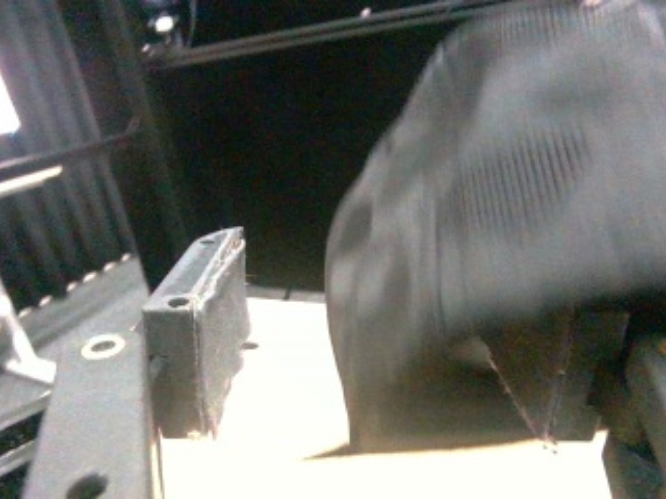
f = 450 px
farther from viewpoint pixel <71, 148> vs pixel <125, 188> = pixel <125, 188>
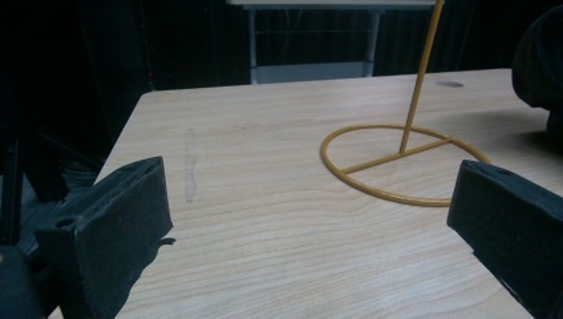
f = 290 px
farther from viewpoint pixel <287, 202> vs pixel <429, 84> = pixel <429, 84>
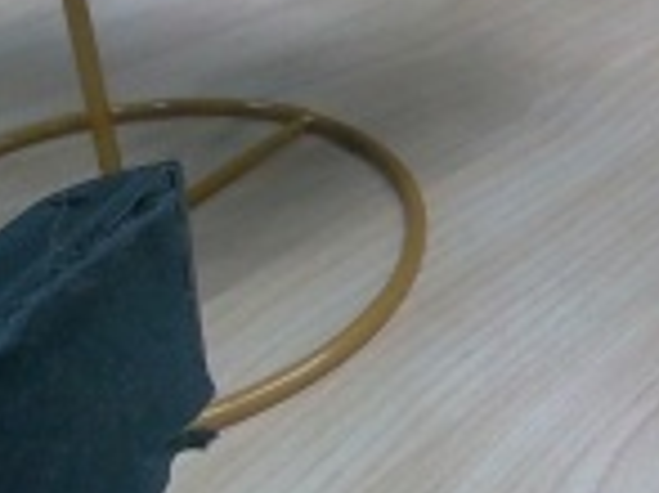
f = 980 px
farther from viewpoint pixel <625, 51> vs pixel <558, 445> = pixel <625, 51>
